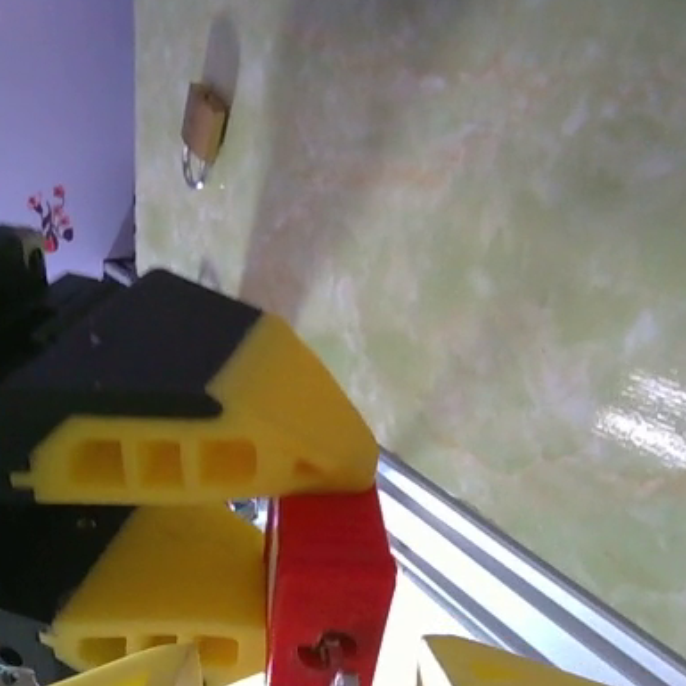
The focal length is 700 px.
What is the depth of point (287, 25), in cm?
41.3
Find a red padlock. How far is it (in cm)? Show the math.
Location: (332, 571)
Endpoints: (330, 494), (332, 680)
Size in the image = √((332 − 330)² + (680 − 494)²) = 186 px
Actual size ≈ 3.3 cm
Depth = focal length × actual size ÷ size in the image = 700 × 3.3 ÷ 186 = 12.4 cm
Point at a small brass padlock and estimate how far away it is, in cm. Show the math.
Location: (205, 113)
Endpoints: (193, 188), (210, 87)
Size in the image = √((210 − 193)² + (188 − 87)²) = 102 px
Actual size ≈ 7.5 cm
Depth = focal length × actual size ÷ size in the image = 700 × 7.5 ÷ 102 = 51.5 cm
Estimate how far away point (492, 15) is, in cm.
28.9
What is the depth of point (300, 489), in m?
0.131
